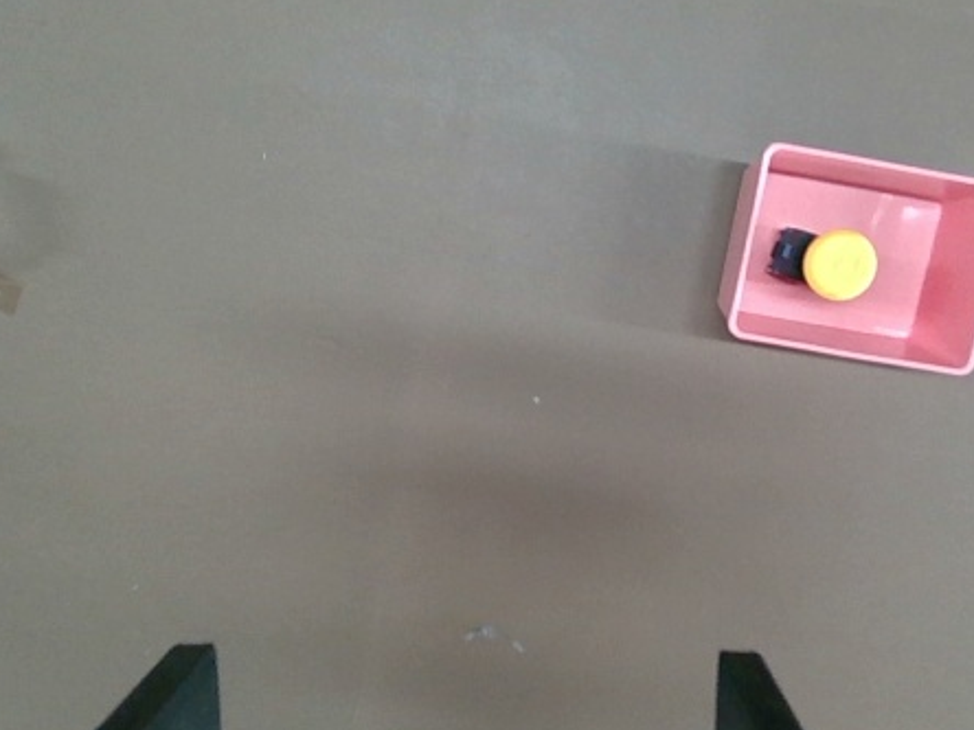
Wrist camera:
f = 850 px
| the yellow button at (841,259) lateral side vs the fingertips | right |
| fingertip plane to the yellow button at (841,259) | 30.2 centimeters |
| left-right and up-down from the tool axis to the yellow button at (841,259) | right 18.0 centimeters, then up 8.1 centimeters |
